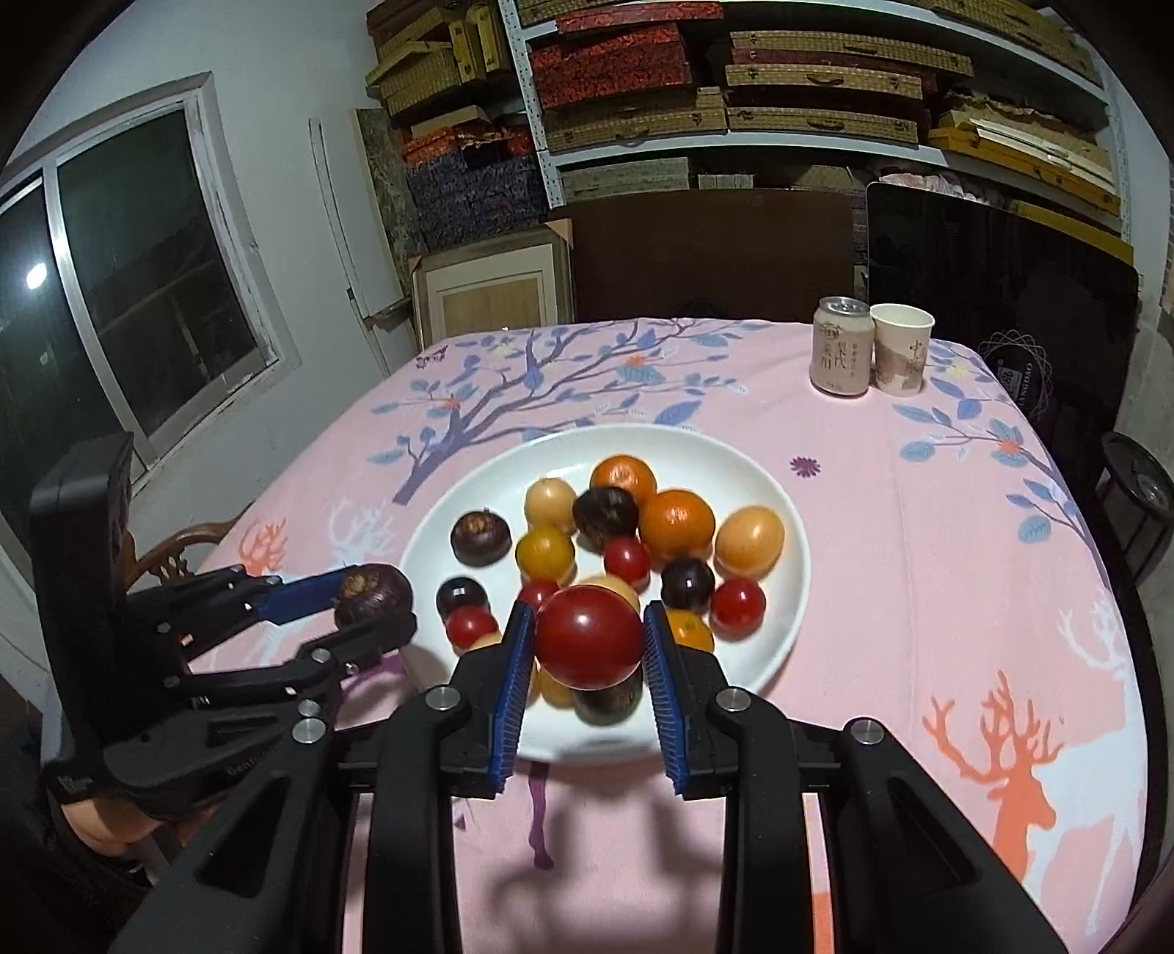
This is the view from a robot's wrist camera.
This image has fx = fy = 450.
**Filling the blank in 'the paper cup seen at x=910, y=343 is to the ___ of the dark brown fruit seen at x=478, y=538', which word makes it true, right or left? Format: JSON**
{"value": "right"}

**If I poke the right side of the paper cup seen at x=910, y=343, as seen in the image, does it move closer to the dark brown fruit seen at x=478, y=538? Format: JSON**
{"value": "yes"}

